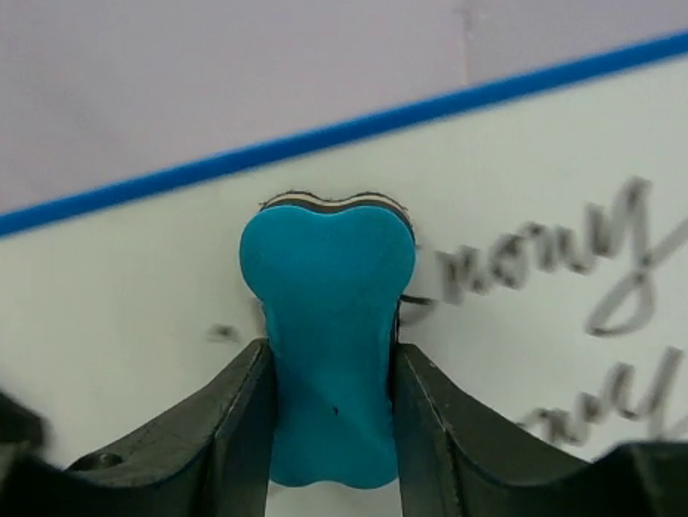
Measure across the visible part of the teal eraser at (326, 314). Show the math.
Physical span ≈ 6.7 cm
Edge pixels: (323, 480), (329, 201)
Apparent span = √((329 − 323)² + (480 − 201)²) = 279 px
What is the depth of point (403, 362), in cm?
12.4
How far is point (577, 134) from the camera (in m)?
0.144
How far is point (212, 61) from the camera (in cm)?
40.7
